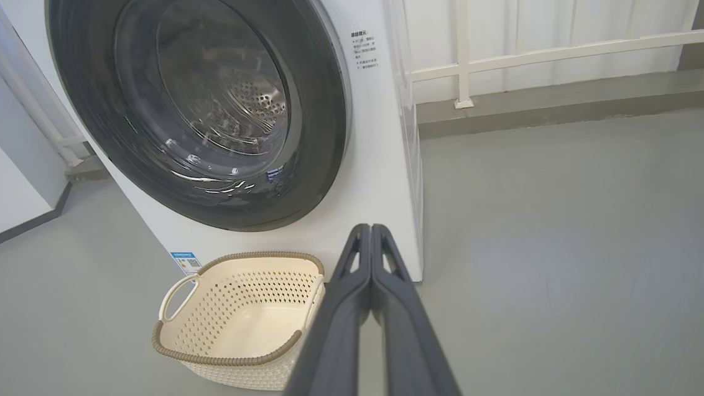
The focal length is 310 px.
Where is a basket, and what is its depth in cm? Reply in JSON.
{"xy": [232, 333], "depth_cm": 60.5}
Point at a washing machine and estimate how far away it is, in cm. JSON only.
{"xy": [224, 63], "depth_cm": 45.8}
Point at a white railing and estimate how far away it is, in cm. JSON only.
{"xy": [694, 35], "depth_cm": 78.8}
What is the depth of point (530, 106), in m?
0.97
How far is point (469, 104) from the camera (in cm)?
104.6
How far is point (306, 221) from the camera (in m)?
0.55
